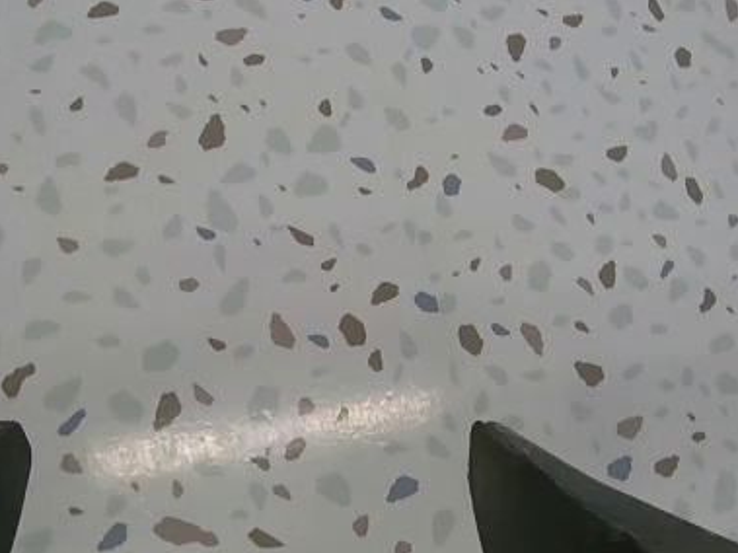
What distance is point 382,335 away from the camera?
424 millimetres

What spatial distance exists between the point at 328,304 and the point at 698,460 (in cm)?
24.1

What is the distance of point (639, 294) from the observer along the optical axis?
497mm

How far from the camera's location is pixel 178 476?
0.359 m

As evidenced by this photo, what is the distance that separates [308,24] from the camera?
48.6cm

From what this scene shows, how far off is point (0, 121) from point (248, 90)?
14.2cm

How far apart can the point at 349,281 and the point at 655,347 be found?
19.9 cm

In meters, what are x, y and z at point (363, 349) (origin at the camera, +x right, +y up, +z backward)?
(-0.004, -0.040, -0.417)

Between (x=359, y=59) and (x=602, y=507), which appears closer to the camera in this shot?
(x=602, y=507)

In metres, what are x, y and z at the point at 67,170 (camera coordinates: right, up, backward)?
(-0.162, 0.057, -0.395)

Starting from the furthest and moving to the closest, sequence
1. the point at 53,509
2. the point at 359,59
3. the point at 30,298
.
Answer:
the point at 359,59, the point at 30,298, the point at 53,509

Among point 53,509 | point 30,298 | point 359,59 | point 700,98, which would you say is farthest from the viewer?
point 700,98

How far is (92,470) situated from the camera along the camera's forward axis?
346mm

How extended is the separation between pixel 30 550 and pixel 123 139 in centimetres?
22.0

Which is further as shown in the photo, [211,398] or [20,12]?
[20,12]

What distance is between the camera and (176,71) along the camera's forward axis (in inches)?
17.35

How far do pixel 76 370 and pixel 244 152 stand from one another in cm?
15.8

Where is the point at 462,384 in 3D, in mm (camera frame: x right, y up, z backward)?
(51, -61, -431)

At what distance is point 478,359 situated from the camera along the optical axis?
440 millimetres

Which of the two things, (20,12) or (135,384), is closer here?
(135,384)

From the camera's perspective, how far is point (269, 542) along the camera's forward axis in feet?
1.189

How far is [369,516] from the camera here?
38.4 cm

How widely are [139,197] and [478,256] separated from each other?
0.201 meters
